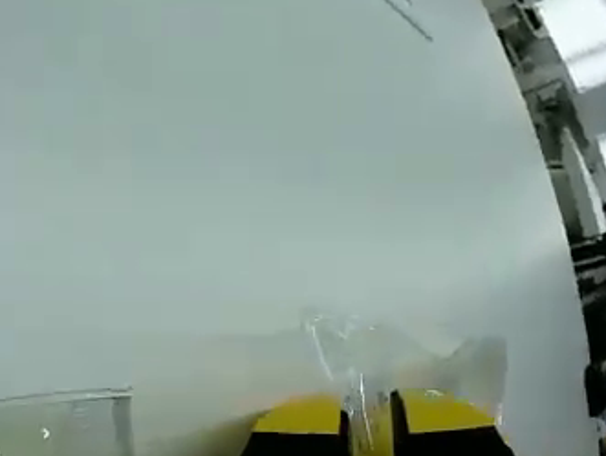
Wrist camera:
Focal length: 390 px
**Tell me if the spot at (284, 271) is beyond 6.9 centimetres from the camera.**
yes

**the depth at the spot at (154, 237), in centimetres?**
10.5 centimetres

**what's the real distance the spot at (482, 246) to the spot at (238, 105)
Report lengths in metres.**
0.212 metres

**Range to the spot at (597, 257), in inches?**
26.8 inches

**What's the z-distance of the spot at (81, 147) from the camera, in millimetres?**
95 millimetres

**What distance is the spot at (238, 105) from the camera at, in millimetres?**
140 millimetres

